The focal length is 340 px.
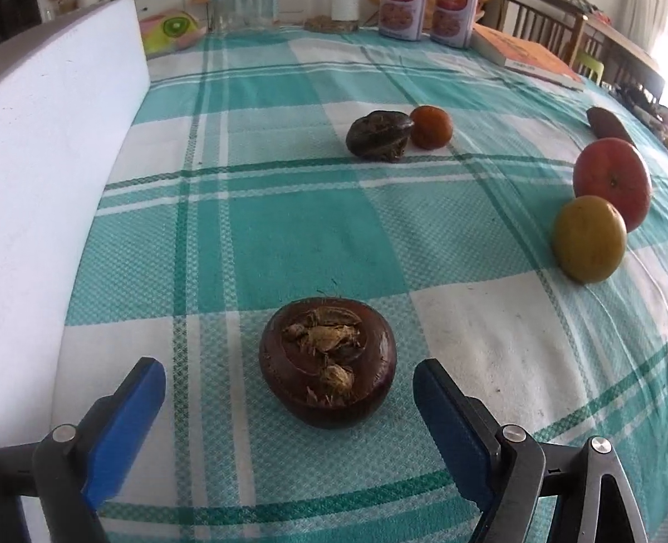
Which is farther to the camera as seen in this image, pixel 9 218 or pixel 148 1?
pixel 148 1

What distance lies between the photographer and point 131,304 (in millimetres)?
129

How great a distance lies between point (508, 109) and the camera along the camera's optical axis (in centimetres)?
28.9

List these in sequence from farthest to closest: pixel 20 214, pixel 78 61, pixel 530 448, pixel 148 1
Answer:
pixel 148 1 > pixel 78 61 > pixel 20 214 > pixel 530 448

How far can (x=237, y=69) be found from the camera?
28.4 cm

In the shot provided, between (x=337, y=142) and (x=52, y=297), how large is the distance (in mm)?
185

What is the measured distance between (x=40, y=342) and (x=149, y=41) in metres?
0.37

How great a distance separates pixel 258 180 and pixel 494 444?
0.17 m

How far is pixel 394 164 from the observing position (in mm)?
202

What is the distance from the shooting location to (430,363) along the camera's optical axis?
10.7 cm

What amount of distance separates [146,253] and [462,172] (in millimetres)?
190

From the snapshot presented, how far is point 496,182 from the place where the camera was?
0.20m

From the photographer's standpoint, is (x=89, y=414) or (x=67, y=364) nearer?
(x=89, y=414)

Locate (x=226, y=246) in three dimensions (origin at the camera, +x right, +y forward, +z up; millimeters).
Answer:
(-49, 152, 11)

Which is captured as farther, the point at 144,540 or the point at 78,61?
the point at 78,61

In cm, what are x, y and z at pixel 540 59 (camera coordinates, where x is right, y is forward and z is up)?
(35.2, 40.8, 33.8)

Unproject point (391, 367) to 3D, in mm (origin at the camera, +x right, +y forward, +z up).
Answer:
(19, 107, -31)

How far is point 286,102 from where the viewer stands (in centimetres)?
24.1

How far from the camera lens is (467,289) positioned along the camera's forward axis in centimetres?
15.1

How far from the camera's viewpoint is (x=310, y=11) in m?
0.37

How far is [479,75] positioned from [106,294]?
436 mm

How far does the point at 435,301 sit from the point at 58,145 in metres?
0.19

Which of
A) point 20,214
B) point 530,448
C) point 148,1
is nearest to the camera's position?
point 530,448
